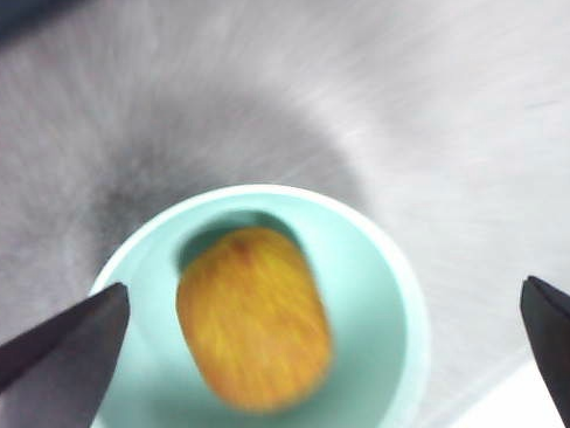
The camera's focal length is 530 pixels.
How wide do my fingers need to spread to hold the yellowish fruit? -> Approx. 5.5 cm
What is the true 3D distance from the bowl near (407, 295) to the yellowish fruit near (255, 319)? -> Approx. 6.1 cm
